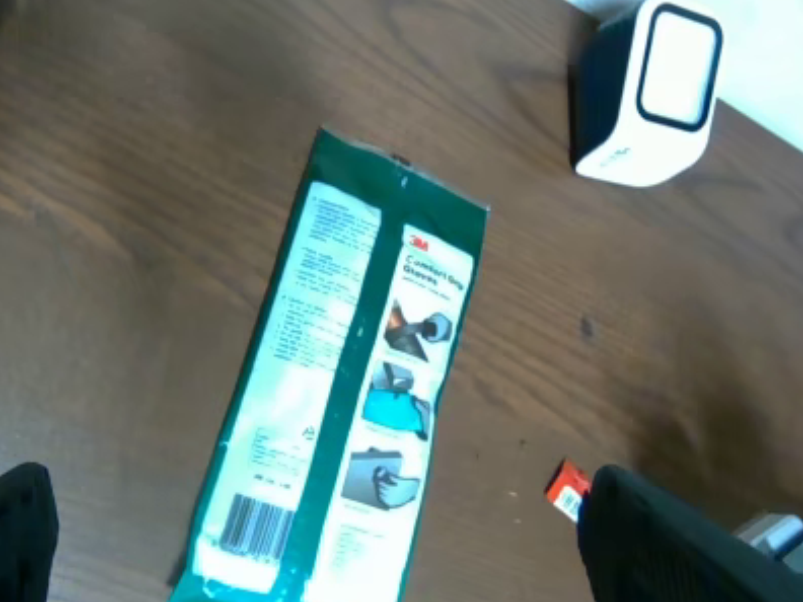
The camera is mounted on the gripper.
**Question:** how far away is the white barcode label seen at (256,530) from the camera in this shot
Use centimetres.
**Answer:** 36.6

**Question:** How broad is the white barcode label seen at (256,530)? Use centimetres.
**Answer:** 3.4

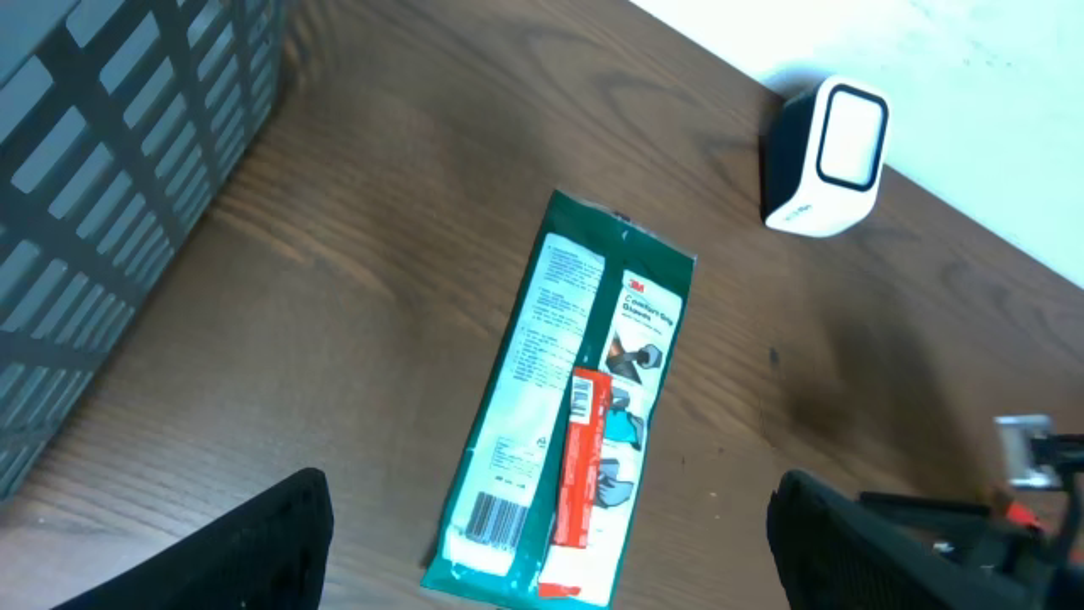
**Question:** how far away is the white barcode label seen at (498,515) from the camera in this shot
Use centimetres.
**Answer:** 36.7

